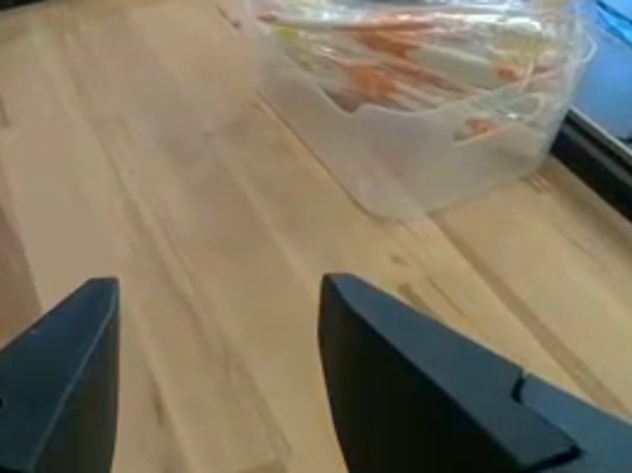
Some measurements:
1. Is point column 579, row 437 nearer the camera than point column 64, row 147 is?
(1) Yes
(2) No
1
2. Say the depth of point column 430, row 230.
(1) 0.29 metres
(2) 0.46 metres
2
3. How far is it from point column 591, row 266 over to point column 579, row 437?
(1) 1.76 metres
(2) 0.40 metres
(3) 0.83 metres
2
4. How far does point column 42, row 171 lie from the point of view of this shot?
(1) 0.97 metres
(2) 0.48 metres
2
5. Can you measure point column 430, row 230 to point column 96, row 379?
(1) 0.39 metres
(2) 0.19 metres
(3) 0.04 metres
(4) 0.09 metres
1
6. Measure the straight-line distance from point column 42, row 171 to point column 486, row 249.
(1) 0.13 metres
(2) 0.27 metres
2
